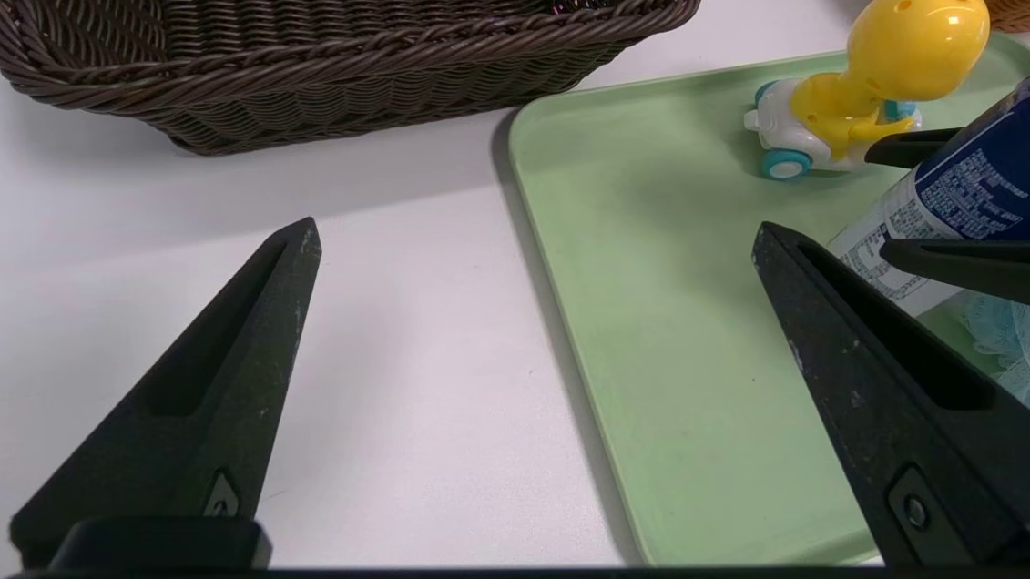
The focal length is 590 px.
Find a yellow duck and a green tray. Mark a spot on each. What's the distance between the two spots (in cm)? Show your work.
Yellow duck: pixel (921, 29), depth ≈ 25.4 cm
Green tray: pixel (649, 198), depth ≈ 33.6 cm
Difference across the image ≈ 11.8 cm
Depth difference = 33.6 - 25.4 = 8.2 cm
Total distance = √(difference across the image² + depth difference²) = √(11.8² + 8.2²) = 14.4 cm
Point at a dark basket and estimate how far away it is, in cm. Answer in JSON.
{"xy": [423, 40], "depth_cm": 24.4}
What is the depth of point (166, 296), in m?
0.288
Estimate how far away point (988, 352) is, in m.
0.306
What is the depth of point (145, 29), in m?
0.320
